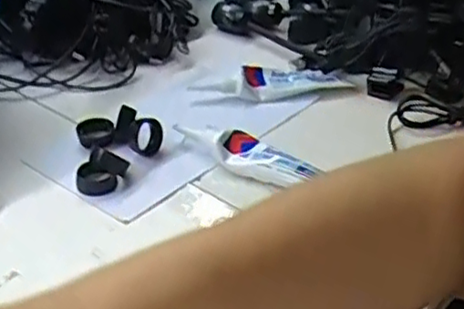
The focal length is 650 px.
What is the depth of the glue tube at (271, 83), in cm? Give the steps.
Edge pixels: (189, 89), (354, 85)
True span ≈ 14.9 cm
Apparent span = sqrt((354 - 189)^2 + (89 - 85)^2) = 165 px
Depth = focal length * true span / apparent span = 650 * 14.9 / 165 = 58.7 cm
